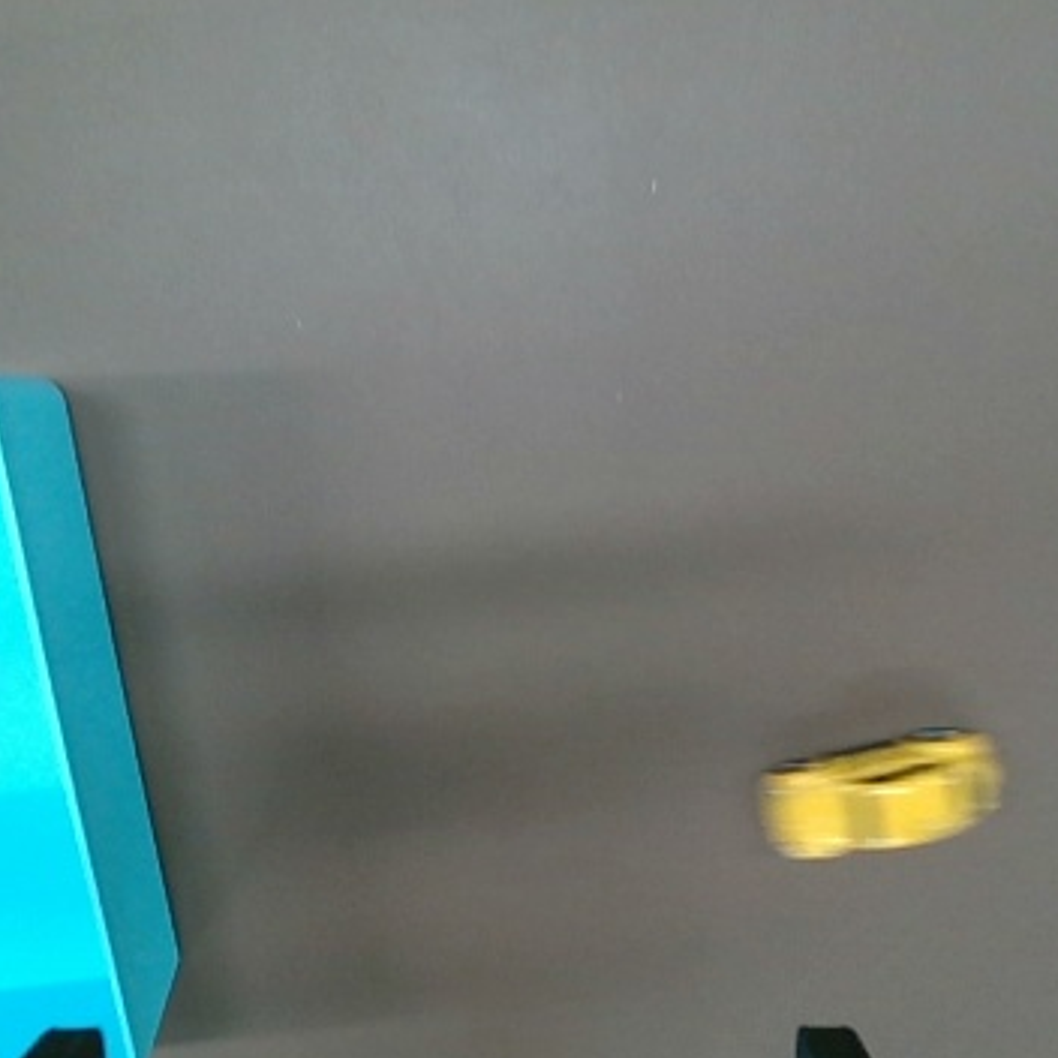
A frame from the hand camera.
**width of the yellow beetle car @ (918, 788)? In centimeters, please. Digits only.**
4.9

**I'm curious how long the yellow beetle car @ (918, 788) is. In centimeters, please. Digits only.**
12.1

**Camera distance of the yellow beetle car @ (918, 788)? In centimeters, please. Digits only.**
54.8

